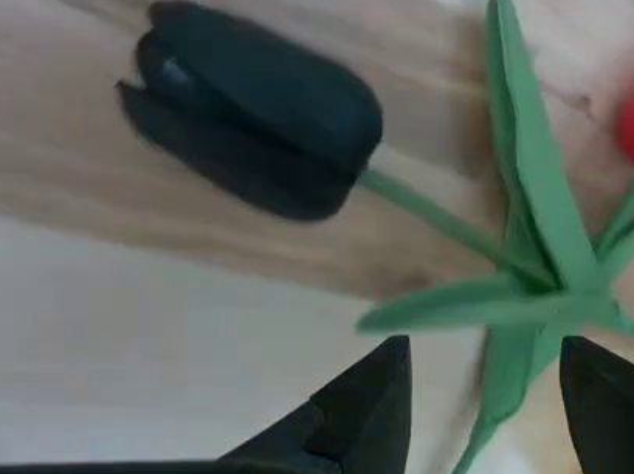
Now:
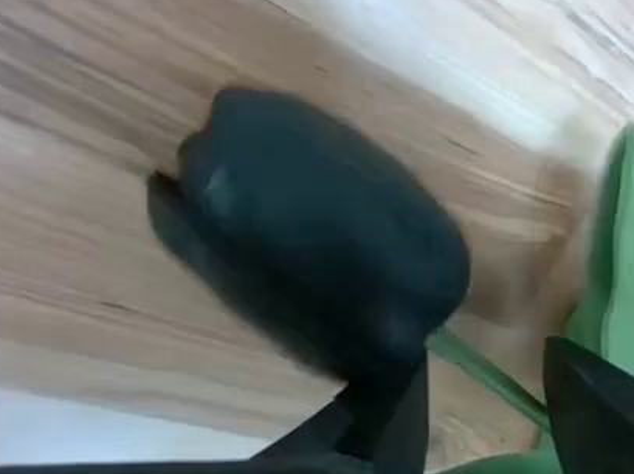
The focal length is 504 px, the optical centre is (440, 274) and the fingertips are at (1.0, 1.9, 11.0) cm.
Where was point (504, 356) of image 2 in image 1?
[449, 199]
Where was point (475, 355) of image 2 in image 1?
[424, 196]
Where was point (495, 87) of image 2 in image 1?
out of view
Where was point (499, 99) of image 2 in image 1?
out of view
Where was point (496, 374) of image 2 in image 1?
[444, 213]
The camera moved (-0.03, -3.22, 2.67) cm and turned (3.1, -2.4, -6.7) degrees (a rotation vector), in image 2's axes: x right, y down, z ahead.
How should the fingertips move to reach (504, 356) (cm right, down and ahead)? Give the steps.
Same point in image 1: (449, 199)
Lens distortion: small
Corrected for the turn = (449, 199) rotated by (-3.1, 2.4, 6.7) degrees = (477, 229)
Parallax in y = 229 - 356 = -127 px
Pixels from centre = 229 - 274 = -45 px
Depth = (focal length × move down - pixels from centre × move ahead) / parallax = (504 × (-3.22) - (-45) × 2.67) / (-127) = (-1622.88 - (-120.15)) / (-127) = -1502.73 / (-127) = 11.8 cm
Right of the camera = (x - centre x) × depth / focal length = (504 - 440) × 11.8 / 504 = 1.5 cm
Down from the camera = (y - centre y) × depth / focal length = (356 - 274) × 11.8 / 504 = 1.9 cm
Offset = (right, down, depth) - fingertips = (1.5, 1.9, 11.8) - (1.0, 1.9, 11.0) = (0.5, 0.0, 0.8) cm
Would closing now pinch that exact spot? maybe
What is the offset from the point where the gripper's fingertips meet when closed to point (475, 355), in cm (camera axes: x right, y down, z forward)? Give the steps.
Same point in image 1: (424, 196)
Lens distortion: small
Corrected for the turn = (424, 196) rotated by (-3.1, 2.4, 6.7) degrees = (453, 224)
Parallax in y = 224 - 355 = -131 px
Pixels from centre = 224 - 274 = -50 px
Depth = (focal length × move down - pixels from centre × move ahead) / parallax = (504 × (-3.22) - (-50) × 2.67) / (-131) = (-1622.88 - (-133.5)) / (-131) = -1489.38 / (-131) = 11.4 cm
Right of the camera = (x - centre x) × depth / focal length = (475 - 440) × 11.4 / 504 = 0.8 cm
Down from the camera = (y - centre y) × depth / focal length = (355 - 274) × 11.4 / 504 = 1.8 cm
Offset = (right, down, depth) - fingertips = (0.8, 1.8, 11.4) - (1.0, 1.9, 11.0) = (-0.2, -0.1, 0.4) cm
Would closing now pinch that exact spot? yes
